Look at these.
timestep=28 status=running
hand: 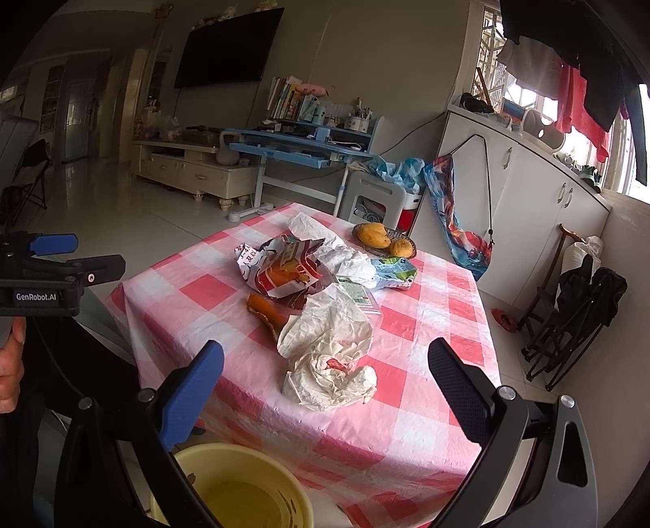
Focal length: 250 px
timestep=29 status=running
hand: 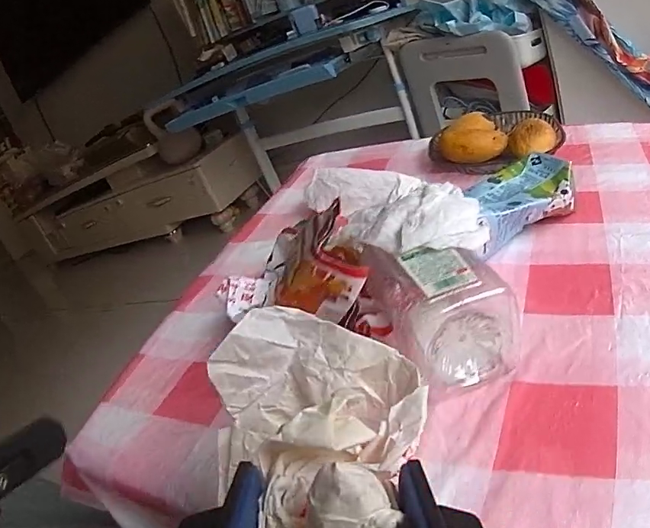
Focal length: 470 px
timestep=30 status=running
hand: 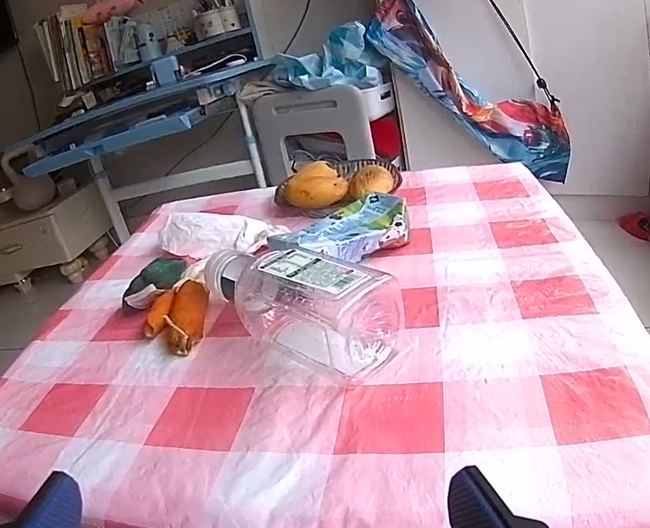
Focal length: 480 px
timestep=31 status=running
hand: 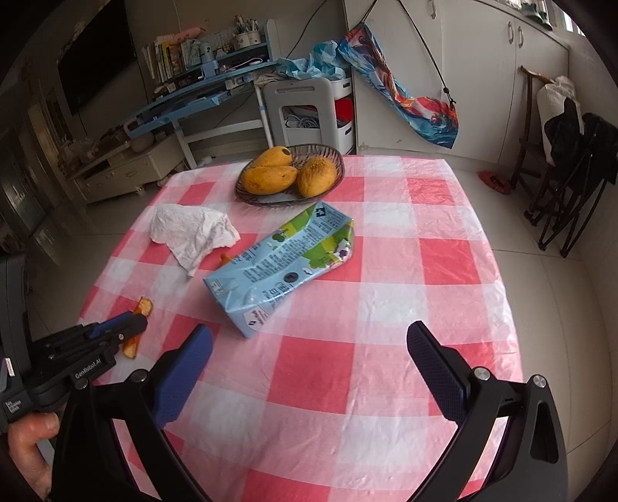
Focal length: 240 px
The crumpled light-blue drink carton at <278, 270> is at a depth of 6.9 in.
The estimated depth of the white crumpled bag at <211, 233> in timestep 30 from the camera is 18.9 in.
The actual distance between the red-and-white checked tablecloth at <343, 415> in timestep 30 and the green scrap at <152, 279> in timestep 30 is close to 8.1 in.
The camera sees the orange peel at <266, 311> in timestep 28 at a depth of 10.3 in.
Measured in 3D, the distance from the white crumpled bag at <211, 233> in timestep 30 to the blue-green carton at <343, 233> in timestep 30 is 6.7 in.
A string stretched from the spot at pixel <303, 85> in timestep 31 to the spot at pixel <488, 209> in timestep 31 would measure 38.2 in.
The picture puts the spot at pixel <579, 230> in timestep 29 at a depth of 12.2 in.
